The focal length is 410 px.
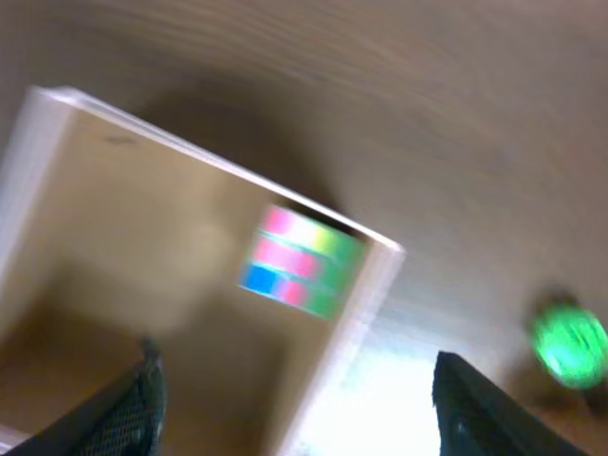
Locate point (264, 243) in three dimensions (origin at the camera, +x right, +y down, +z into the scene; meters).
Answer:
(-0.025, 0.010, 0.258)

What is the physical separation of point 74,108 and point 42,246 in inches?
3.89

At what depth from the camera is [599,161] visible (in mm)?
343

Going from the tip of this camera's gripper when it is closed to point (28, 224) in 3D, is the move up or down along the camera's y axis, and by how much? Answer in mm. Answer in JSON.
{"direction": "up", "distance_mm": 36}

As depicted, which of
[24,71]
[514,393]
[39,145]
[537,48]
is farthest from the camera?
[514,393]

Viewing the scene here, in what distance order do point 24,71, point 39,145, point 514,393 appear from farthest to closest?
point 514,393 → point 24,71 → point 39,145

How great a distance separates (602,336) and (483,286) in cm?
10.2

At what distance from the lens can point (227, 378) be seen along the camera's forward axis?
325 mm

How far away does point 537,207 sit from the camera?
34.1cm

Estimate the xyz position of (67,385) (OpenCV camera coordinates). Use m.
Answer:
(-0.161, 0.107, 0.272)

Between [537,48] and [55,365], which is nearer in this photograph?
[55,365]

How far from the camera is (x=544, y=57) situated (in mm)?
325

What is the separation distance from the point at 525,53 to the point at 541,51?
1.4 centimetres

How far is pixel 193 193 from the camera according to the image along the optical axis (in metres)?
0.303

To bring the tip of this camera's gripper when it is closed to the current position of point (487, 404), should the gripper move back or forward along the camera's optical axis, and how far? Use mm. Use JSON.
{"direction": "back", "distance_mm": 24}

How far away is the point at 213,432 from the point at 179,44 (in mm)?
291

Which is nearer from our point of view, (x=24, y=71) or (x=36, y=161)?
(x=36, y=161)

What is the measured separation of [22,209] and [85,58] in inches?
5.18

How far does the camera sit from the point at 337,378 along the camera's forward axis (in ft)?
1.113

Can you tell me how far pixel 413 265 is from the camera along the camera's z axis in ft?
1.096

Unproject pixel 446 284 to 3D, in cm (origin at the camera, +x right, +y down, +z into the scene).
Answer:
(11.6, 4.6, 34.0)

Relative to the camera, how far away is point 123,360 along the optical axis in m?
0.313

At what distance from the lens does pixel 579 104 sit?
0.334 m

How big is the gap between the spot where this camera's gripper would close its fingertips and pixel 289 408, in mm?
237

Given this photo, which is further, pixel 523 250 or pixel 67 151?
pixel 523 250

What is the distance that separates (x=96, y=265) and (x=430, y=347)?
27.3 centimetres

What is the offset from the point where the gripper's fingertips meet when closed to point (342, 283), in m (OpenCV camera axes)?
(0.029, 0.001, 0.175)
